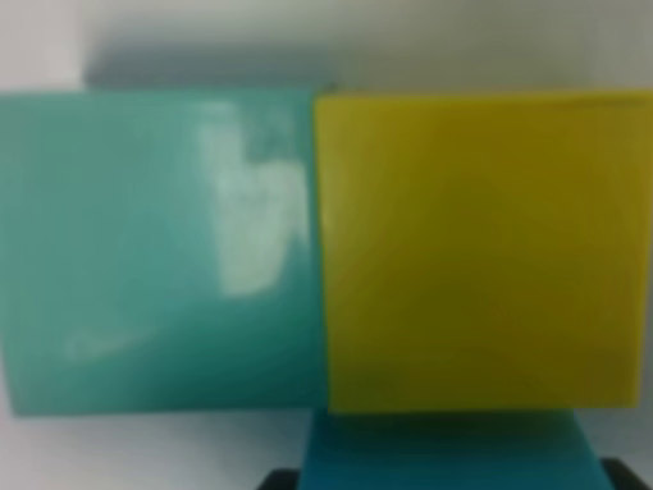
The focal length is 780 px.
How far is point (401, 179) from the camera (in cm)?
10.1
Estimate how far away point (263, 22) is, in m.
0.130
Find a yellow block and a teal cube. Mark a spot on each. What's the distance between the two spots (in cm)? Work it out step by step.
Yellow block: pixel (488, 219), depth: about 10.2 cm
Teal cube: pixel (160, 280), depth: about 10.3 cm
Gap in the image plane: about 4.4 cm
Depth gap = 10.3 - 10.2 = 0.1 cm
Distance = sqrt(gap in the image plane^2 + depth gap^2) = sqrt(4.4^2 + 0.1^2) = 4.4 cm
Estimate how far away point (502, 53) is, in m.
0.131
